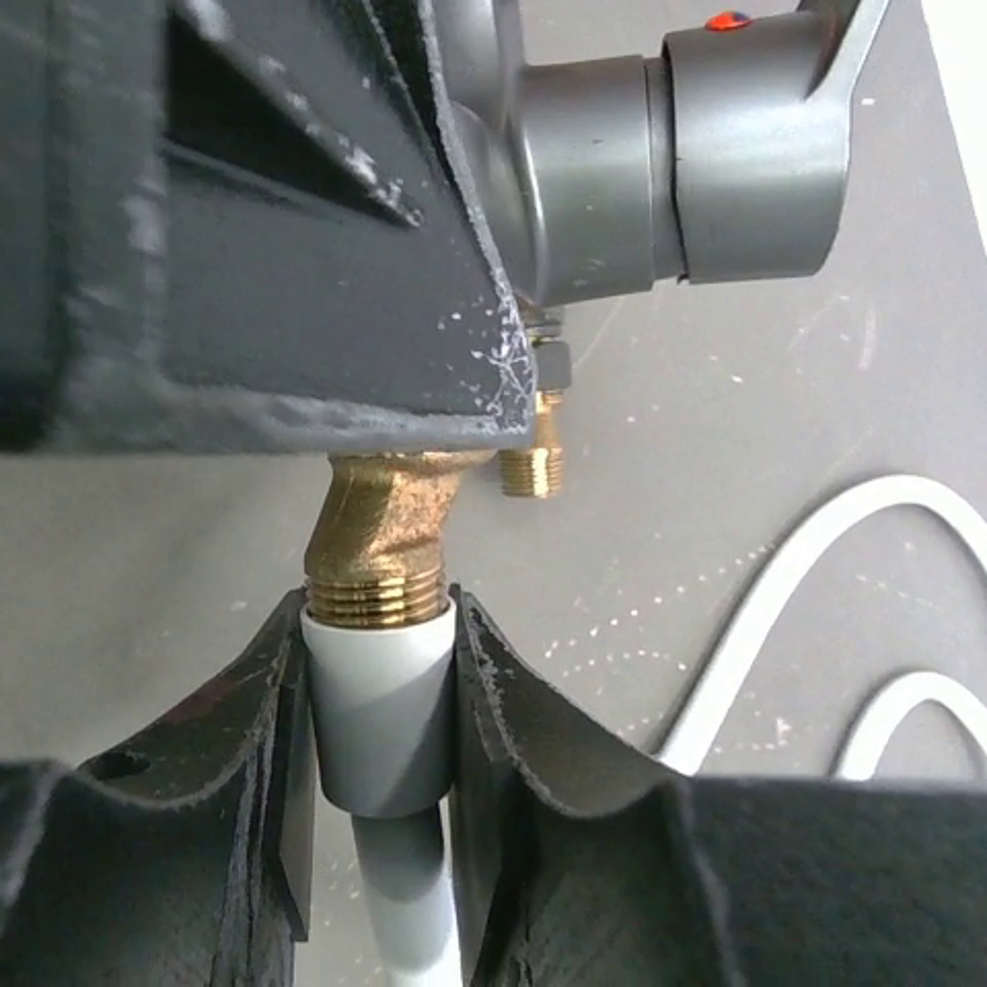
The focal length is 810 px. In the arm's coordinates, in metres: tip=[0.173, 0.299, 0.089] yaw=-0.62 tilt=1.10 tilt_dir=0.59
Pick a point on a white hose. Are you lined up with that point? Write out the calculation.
White hose: at (911, 689)
Going straight down, the gripper lands at: (223, 603)
Error right in the picture ≈ 0.394 m
Error up in the picture ≈ -0.047 m
Picture right, in the arm's axes = (cos(yaw), sin(yaw)) = (cos(-0.62), sin(-0.62)) = (0.814, -0.581)
Picture up, in the arm's axes = (-sin(yaw), cos(yaw)) = (0.581, 0.814)
Move = error right * picture right + error up * picture up = 0.394 * (0.814, -0.581) + (-0.047) * (0.581, 0.814) = (0.293, -0.267) m
Goal = tip + move = (0.173, 0.299) + (0.293, -0.267) = (0.466, 0.032) m
Length of the move = sqrt(0.293^2 + (-0.267)^2) = 0.396 m
Lined up (within 0.02 m)? 0.396 >= 0.02, so no
